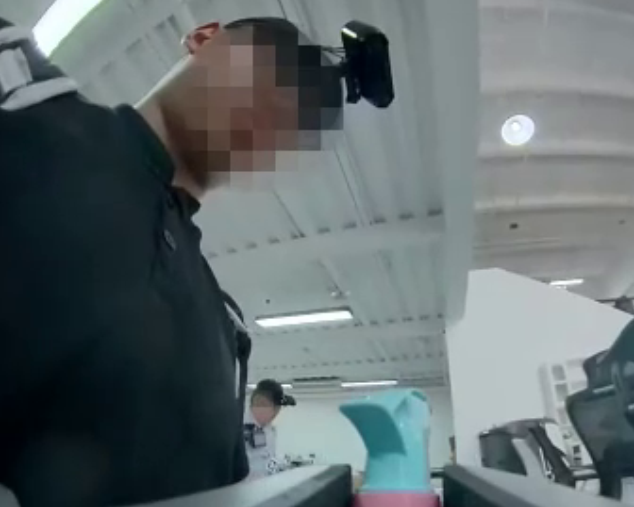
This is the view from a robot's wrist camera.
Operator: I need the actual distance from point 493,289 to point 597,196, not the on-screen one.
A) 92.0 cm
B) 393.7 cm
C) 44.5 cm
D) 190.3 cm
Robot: B
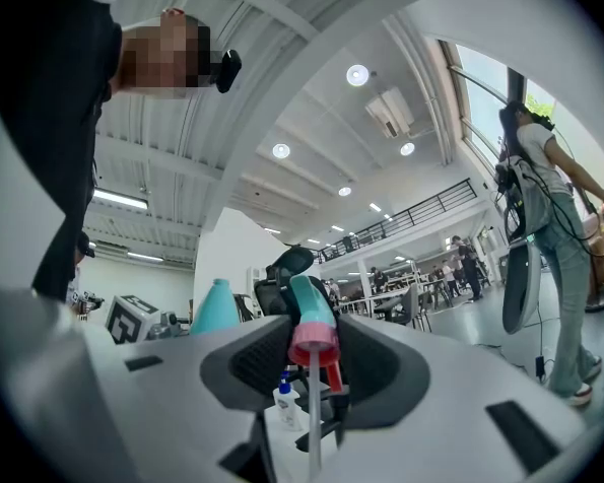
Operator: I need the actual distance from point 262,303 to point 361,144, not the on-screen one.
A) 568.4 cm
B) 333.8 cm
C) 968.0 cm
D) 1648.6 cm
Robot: A
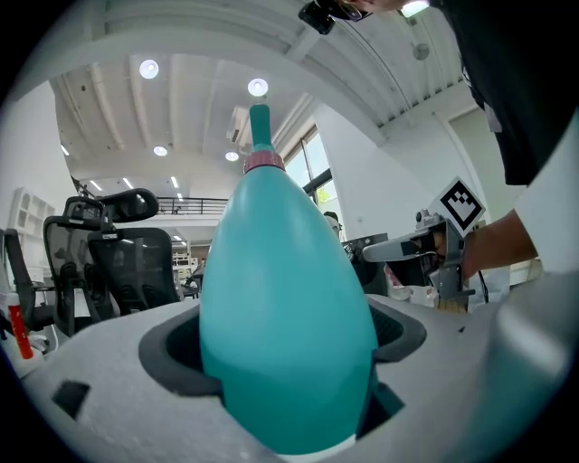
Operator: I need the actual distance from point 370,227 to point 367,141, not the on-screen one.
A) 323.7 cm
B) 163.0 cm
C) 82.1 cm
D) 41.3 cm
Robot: B
